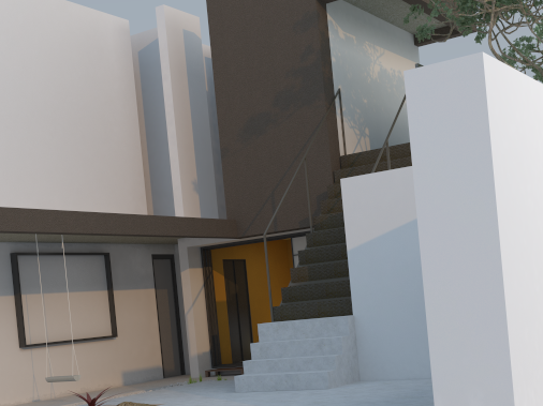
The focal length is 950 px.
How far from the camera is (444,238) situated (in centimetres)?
581

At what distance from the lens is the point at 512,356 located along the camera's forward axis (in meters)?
5.61

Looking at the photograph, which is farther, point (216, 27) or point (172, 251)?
point (172, 251)

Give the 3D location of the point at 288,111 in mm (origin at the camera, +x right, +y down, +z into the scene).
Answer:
(219, -1247, 13519)

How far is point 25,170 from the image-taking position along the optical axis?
42.8 feet

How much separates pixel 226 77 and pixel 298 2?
4.80ft

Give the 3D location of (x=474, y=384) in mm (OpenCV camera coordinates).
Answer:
(1211, 1079, 5668)

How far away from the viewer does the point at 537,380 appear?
19.6 feet

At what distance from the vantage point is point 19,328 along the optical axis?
12.4 m

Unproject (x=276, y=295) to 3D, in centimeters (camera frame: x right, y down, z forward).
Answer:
(9, 163, 1683)

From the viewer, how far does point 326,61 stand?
13.4 m

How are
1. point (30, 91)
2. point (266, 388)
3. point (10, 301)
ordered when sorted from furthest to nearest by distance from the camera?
1. point (30, 91)
2. point (10, 301)
3. point (266, 388)

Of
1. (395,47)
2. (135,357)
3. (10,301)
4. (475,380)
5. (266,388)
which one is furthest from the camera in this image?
(395,47)

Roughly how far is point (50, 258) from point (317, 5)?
16.5ft

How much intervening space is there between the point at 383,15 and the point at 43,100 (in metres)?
5.33

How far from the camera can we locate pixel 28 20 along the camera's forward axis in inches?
535

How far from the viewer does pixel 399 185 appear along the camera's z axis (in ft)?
33.9

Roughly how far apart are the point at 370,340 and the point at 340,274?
1212 millimetres

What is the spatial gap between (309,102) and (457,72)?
298 inches

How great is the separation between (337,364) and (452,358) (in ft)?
14.3

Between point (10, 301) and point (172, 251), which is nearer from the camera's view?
point (10, 301)

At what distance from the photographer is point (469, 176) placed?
576cm

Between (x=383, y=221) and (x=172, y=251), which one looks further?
(x=172, y=251)
